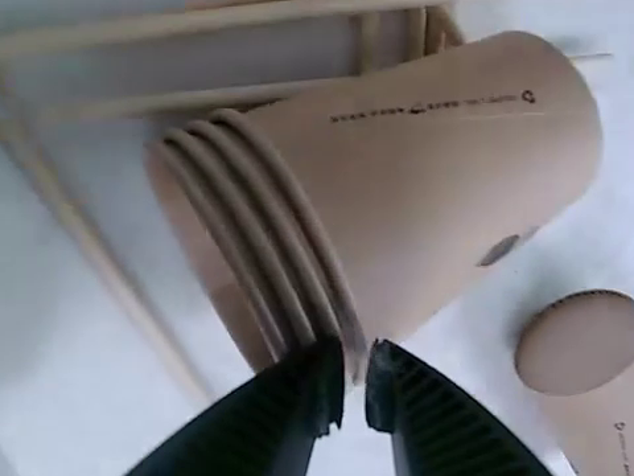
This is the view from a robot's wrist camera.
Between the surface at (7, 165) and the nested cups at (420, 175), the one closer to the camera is the nested cups at (420, 175).
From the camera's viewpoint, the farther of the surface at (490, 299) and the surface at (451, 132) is the surface at (490, 299).
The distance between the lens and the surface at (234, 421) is 10.9 cm.
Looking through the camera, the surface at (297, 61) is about 22.3 cm away.
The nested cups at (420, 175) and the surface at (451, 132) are 1.5 cm apart.
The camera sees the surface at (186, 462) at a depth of 9.8 cm.
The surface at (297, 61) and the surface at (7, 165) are 10.7 cm apart.
